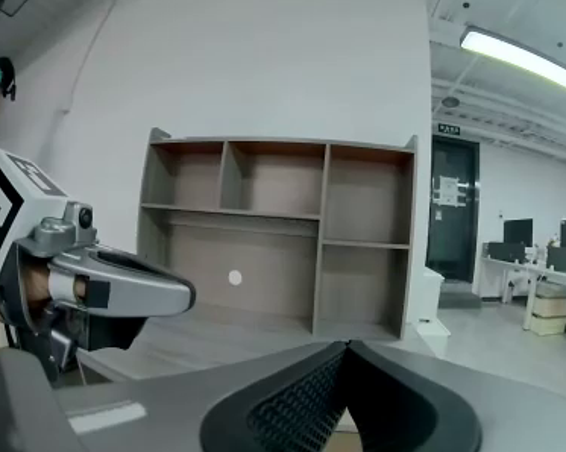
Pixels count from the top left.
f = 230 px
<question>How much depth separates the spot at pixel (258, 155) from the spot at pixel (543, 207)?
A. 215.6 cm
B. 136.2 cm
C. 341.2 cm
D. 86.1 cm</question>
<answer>B</answer>
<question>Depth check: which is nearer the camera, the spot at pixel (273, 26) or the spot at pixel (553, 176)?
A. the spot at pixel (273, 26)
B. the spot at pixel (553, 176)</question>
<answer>A</answer>
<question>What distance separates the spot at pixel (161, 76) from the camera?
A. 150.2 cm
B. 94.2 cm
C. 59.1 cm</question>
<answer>B</answer>
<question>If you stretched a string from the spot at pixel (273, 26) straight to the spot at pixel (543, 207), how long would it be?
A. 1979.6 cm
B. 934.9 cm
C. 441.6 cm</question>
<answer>C</answer>
